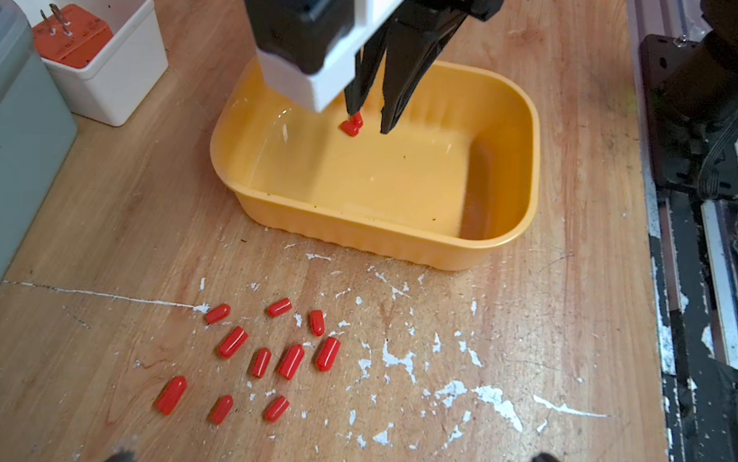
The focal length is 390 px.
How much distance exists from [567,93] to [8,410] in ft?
1.843

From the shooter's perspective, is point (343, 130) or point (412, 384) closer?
point (412, 384)

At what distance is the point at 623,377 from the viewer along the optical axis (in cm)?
30.5

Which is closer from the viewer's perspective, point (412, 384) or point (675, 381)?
point (412, 384)

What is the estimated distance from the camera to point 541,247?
0.351m

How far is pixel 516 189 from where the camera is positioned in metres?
0.326

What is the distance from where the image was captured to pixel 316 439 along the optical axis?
0.262 m

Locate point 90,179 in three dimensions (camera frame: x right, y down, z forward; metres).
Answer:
(-0.259, -0.045, 0.340)

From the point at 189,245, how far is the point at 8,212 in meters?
0.138

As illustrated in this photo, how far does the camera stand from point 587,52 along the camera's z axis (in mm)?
480

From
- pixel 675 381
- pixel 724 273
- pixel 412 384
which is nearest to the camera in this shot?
pixel 412 384

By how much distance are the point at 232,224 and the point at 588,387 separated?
0.300 metres

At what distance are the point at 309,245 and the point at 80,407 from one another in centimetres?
20.2

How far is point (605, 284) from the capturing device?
0.340 metres

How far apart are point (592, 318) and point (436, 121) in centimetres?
20.6

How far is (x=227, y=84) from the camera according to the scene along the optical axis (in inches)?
16.18

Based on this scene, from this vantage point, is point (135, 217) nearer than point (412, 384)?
No

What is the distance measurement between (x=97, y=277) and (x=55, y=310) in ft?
0.122

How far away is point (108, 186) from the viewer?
339mm

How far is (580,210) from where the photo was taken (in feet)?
1.226

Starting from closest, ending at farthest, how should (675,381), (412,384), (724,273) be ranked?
(412,384) → (675,381) → (724,273)

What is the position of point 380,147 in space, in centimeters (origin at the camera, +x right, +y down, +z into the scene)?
(0.9, -7.5, 38.5)

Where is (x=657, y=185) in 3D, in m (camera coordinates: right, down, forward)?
(0.264, -0.038, 0.399)
